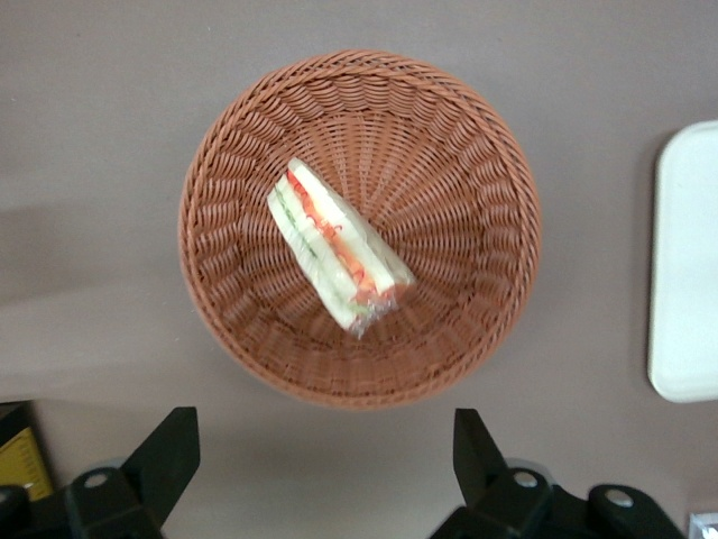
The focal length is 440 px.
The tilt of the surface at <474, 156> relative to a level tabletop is 63 deg.
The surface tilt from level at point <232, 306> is 60 deg.
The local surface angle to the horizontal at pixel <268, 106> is 62 deg.
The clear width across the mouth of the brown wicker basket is 0.273 m.
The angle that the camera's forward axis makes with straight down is 14 deg.
